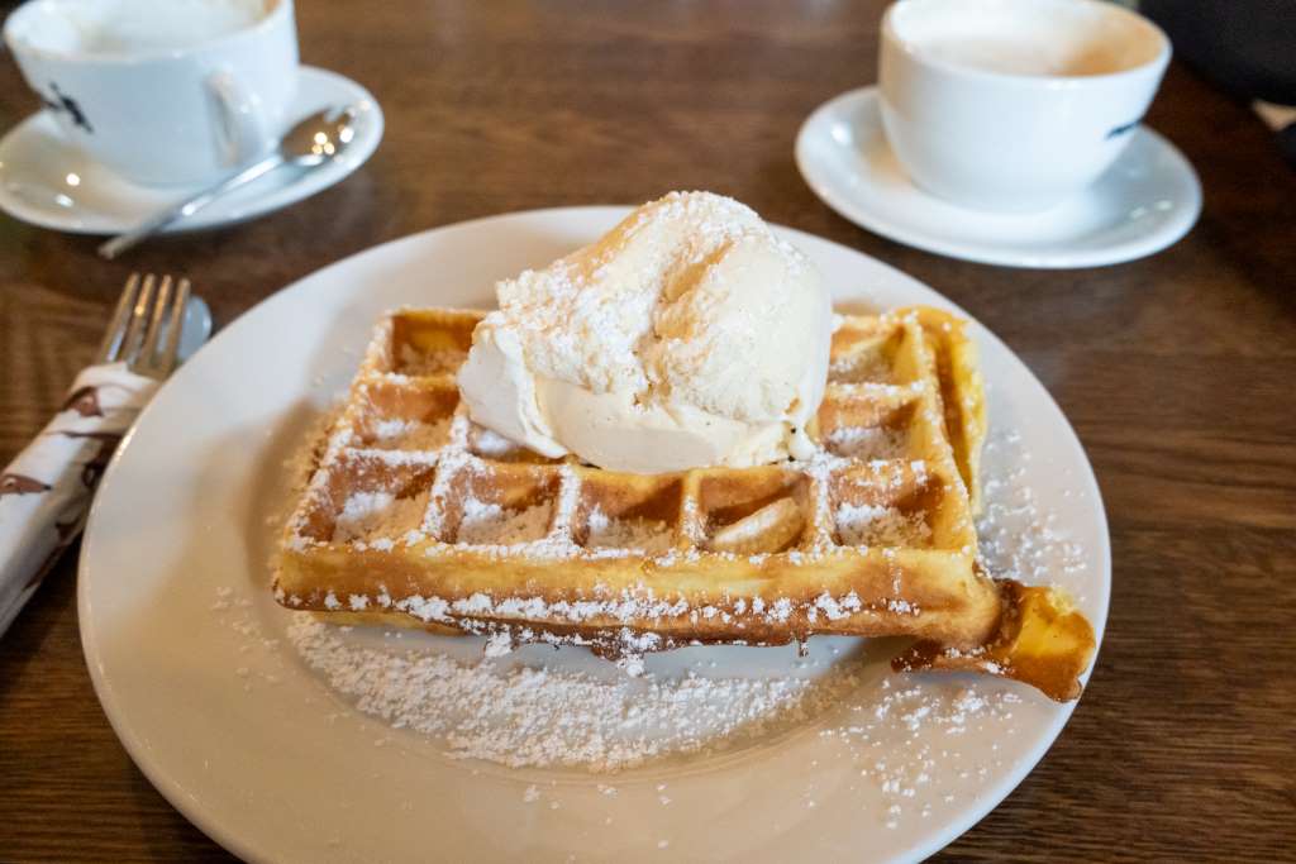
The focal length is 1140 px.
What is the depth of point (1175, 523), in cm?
30.0
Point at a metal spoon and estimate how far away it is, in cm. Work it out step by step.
Location: (287, 152)
Opposite edges: (99, 253), (356, 115)
Size in pixels = √((356 − 99)² + (253 − 115)²) = 292 px
True size ≈ 10.9 cm
Depth = focal length × true size ÷ size in pixels = 1140 × 10.9 ÷ 292 = 42.6 cm
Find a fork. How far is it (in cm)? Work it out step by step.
Location: (147, 327)
Opposite edges: (130, 371), (163, 276)
Size in pixels = √((163 − 130)² + (371 − 276)²) = 101 px
True size ≈ 3.1 cm
Depth = focal length × true size ÷ size in pixels = 1140 × 3.1 ÷ 101 = 35.0 cm
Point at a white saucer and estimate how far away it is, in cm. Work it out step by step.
Location: (994, 238)
Opposite edges: (800, 168), (1192, 223)
Size in pixels = √((1192 − 800)² + (223 − 168)²) = 396 px
True size ≈ 14.1 cm
Depth = focal length × true size ÷ size in pixels = 1140 × 14.1 ÷ 396 = 40.6 cm
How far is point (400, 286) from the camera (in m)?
0.35
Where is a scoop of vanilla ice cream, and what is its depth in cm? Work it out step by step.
Location: (658, 344)
Opposite edges: (460, 381), (829, 314)
Size in pixels = √((829 − 460)² + (381 − 314)²) = 375 px
True size ≈ 9.1 cm
Depth = focal length × true size ÷ size in pixels = 1140 × 9.1 ÷ 375 = 27.7 cm
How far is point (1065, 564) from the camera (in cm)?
26.7
